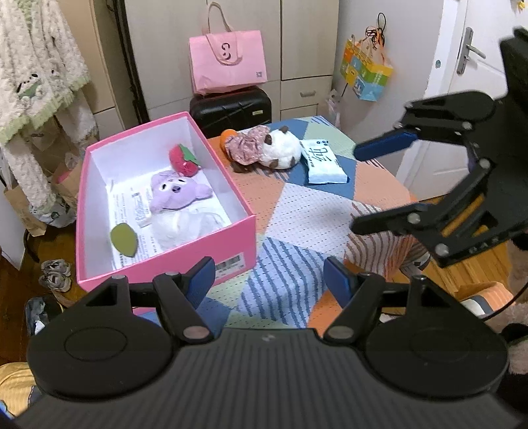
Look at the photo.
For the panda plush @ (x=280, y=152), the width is 7 centimeters.
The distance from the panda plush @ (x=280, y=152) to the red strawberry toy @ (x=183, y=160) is 17 centimeters.
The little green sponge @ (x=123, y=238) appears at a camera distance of 31 centimeters.
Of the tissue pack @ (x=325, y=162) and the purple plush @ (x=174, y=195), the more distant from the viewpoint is the tissue pack.
